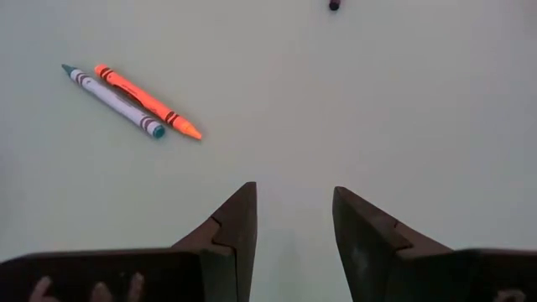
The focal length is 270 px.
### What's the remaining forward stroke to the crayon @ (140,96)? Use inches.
3.3

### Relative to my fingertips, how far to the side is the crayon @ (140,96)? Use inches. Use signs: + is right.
-3.8

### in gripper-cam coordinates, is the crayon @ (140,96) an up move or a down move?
up

